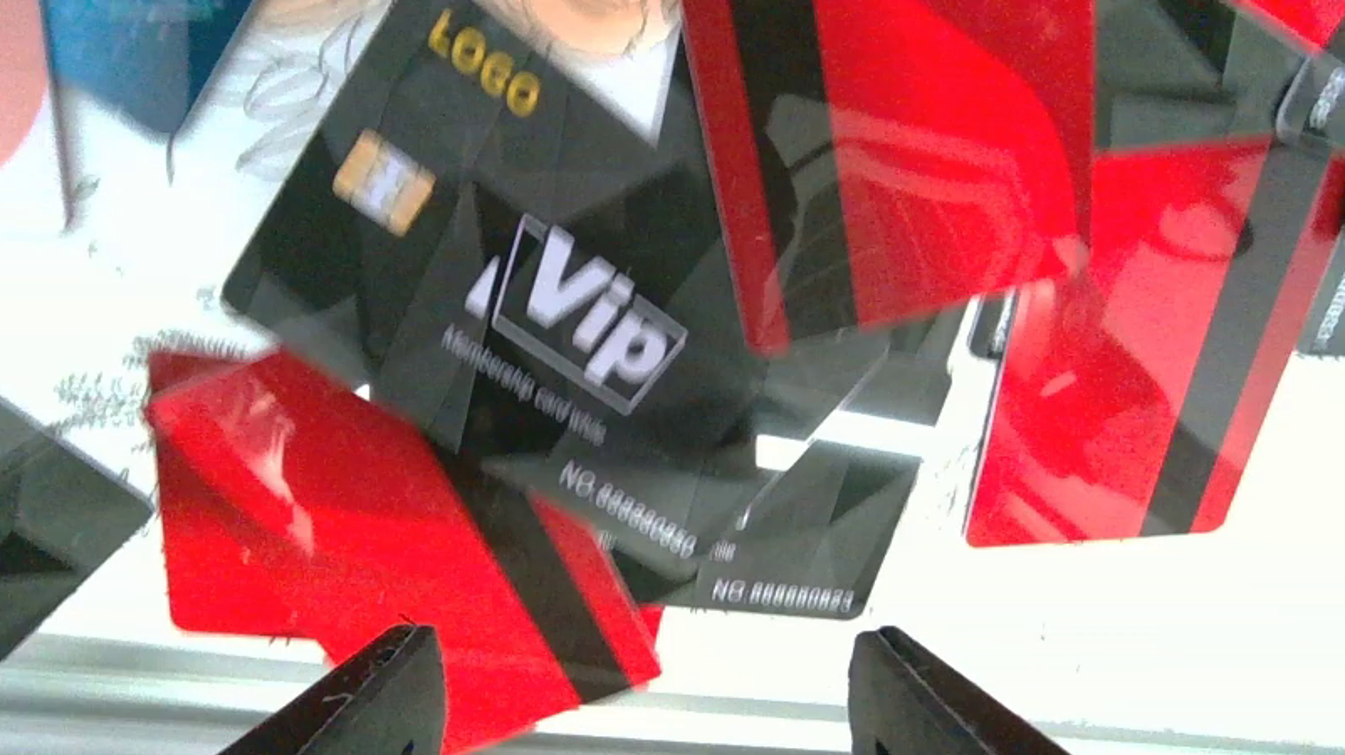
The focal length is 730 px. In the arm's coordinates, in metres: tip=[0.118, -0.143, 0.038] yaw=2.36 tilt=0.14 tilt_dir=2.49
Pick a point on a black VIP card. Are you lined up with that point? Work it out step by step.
Black VIP card: pixel (482, 264)
Spot straight below the gripper: (622, 523)
Gap right in the image ≈ -0.019 m
Gap up in the image ≈ 0.046 m
Image right, in the arm's axes = (cos(yaw), sin(yaw)) = (cos(2.36), sin(2.36)) = (-0.710, 0.704)
Image up, in the arm's axes = (-sin(yaw), cos(yaw)) = (-0.704, -0.710)
Move = gap right × image right + gap up × image up = -0.019 × (-0.710, 0.704) + 0.046 × (-0.704, -0.710) = (-0.019, -0.046) m
Target = tip + move = (0.118, -0.143) + (-0.019, -0.046) = (0.099, -0.189) m
Length of the move = √((-0.019)² + (-0.046)²) = 0.050 m
Lined up (within 0.02 m)? 0.050 ≥ 0.02, so no
